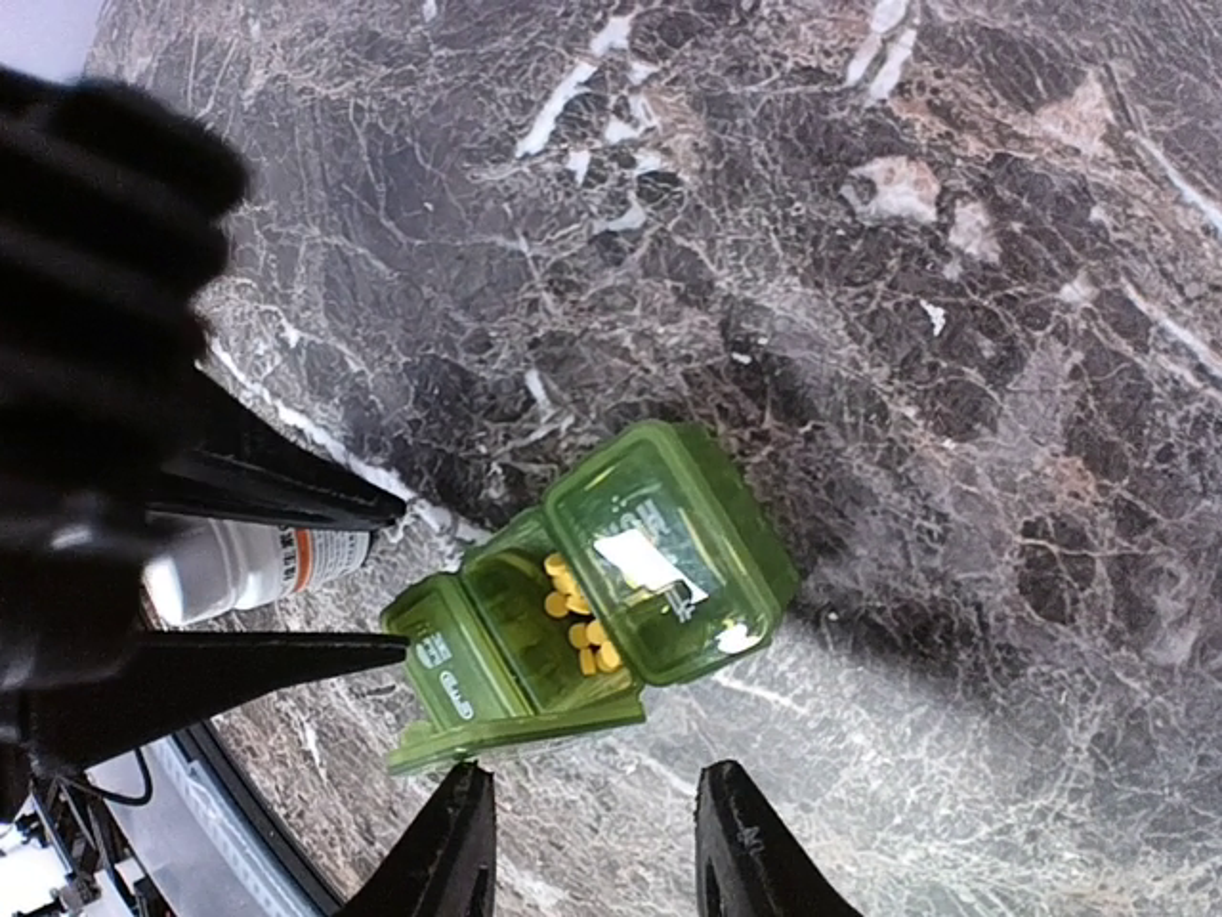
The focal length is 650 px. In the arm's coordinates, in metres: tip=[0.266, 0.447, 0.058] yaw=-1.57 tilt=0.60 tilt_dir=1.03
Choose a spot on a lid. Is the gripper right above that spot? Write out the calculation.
Lid: at (652, 516)
Where the gripper would land: (700, 681)
Error right in the image: about 0.000 m
Error up in the image: about 0.041 m
Image right, in the arm's axes = (cos(yaw), sin(yaw)) = (cos(-1.57), sin(-1.57)) = (0.001, -1.000)
Image up, in the arm's axes = (-sin(yaw), cos(yaw)) = (1.000, 0.001)
Move = error right * image right + error up * image up = 0.000 * (0.001, -1.000) + 0.041 * (1.000, 0.001) = (0.041, 0.000) m
New position = tip + move = (0.266, 0.447) + (0.041, 0.000) = (0.307, 0.447) m
Distance to move = sqrt(0.041^2 + 0.000^2) = 0.041 m
Lined up (within 0.02 m)? 0.041 >= 0.02, so no
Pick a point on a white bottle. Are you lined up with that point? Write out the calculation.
White bottle: at (226, 564)
Where the gripper would land: (700, 681)
Error right in the image: about -0.098 m
Error up in the image: about 0.021 m
Image right, in the arm's axes = (cos(yaw), sin(yaw)) = (cos(-1.57), sin(-1.57)) = (0.001, -1.000)
Image up, in the arm's axes = (-sin(yaw), cos(yaw)) = (1.000, 0.001)
Move = error right * image right + error up * image up = -0.098 * (0.001, -1.000) + 0.021 * (1.000, 0.001) = (0.021, 0.098) m
New position = tip + move = (0.266, 0.447) + (0.021, 0.098) = (0.287, 0.545) m
Distance to move = sqrt(0.021^2 + 0.098^2) = 0.100 m
Lined up (within 0.02 m)? 0.100 >= 0.02, so no
